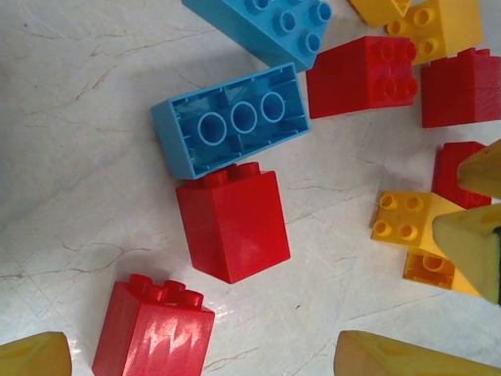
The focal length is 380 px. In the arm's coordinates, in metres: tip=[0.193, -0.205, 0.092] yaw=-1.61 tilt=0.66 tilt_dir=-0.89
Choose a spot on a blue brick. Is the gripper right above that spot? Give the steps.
Blue brick: pixel (268, 11)
Going straight down, the gripper lands at: (129, 302)
Gap right in the image ≈ 0.064 m
Gap up in the image ≈ 0.117 m
Image right, in the arm's axes = (cos(yaw), sin(yaw)) = (cos(-1.61), sin(-1.61)) = (-0.039, -0.999)
Image up, in the arm's axes = (-sin(yaw), cos(yaw)) = (0.999, -0.039)
Move = gap right × image right + gap up × image up = 0.064 × (-0.039, -0.999) + 0.117 × (0.999, -0.039) = (0.114, -0.068) m
Target = tip + move = (0.193, -0.205) + (0.114, -0.068) = (0.307, -0.273) m
Distance to move = √(0.114² + (-0.068)²) = 0.133 m
Lined up (within 0.02 m)? 0.133 ≥ 0.02, so no
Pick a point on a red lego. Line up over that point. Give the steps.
Red lego: pixel (148, 362)
Going straight down, the gripper lands at: (129, 302)
Gap right in the image ≈ 0.006 m
Gap up in the image ≈ -0.021 m
Image right, in the arm's axes = (cos(yaw), sin(yaw)) = (cos(-1.61), sin(-1.61)) = (-0.039, -0.999)
Image up, in the arm's axes = (-sin(yaw), cos(yaw)) = (0.999, -0.039)
Move = gap right × image right + gap up × image up = 0.006 × (-0.039, -0.999) + (-0.021) × (0.999, -0.039) = (-0.021, -0.005) m
Target = tip + move = (0.193, -0.205) + (-0.021, -0.005) = (0.172, -0.210) m
Distance to move = √((-0.021)² + (-0.005)²) = 0.022 m
Already lined up (within 0.02 m)? 0.022 ≥ 0.02, so no
